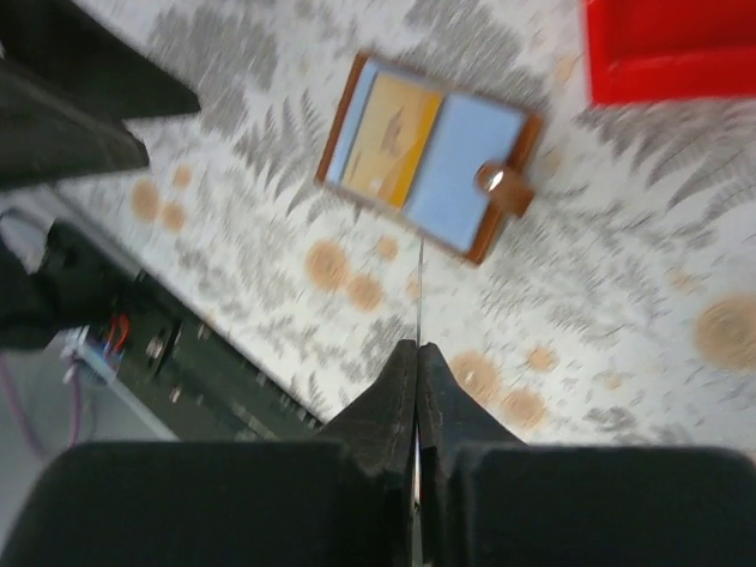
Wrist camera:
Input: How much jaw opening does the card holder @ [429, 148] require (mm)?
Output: about 100 millimeters
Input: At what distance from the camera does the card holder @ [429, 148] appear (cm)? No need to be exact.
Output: about 36 centimeters
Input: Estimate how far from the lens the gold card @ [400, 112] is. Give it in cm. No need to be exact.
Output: about 37 centimeters
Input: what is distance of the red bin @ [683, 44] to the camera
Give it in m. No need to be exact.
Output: about 0.28 meters
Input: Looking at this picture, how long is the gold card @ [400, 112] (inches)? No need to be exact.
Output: about 3 inches
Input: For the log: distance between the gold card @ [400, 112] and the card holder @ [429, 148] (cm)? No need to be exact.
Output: about 3 centimeters
